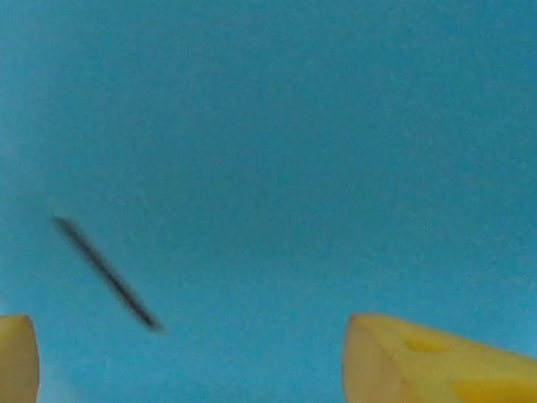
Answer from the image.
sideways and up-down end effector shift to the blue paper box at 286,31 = 2.8 cm right; 2.3 cm up.
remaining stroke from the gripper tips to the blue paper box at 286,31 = 9.1 cm.
